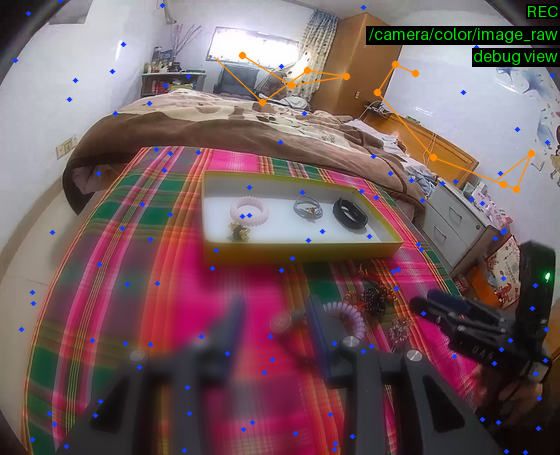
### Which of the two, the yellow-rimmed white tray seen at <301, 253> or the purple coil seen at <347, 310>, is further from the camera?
The yellow-rimmed white tray

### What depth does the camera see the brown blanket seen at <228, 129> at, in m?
Around 0.729 meters

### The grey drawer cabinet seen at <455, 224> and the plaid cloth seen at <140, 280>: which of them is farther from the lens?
The grey drawer cabinet

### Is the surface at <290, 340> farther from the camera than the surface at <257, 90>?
No

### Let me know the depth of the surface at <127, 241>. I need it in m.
Around 0.194 meters

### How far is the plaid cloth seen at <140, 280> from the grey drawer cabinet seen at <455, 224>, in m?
Around 1.224 meters

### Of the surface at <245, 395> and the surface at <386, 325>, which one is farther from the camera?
The surface at <386, 325>

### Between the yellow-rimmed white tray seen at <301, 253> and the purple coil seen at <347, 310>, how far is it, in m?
Around 0.077 meters

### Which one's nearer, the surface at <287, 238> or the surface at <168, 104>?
The surface at <287, 238>

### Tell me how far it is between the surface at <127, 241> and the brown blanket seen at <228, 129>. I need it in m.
Around 0.694 meters

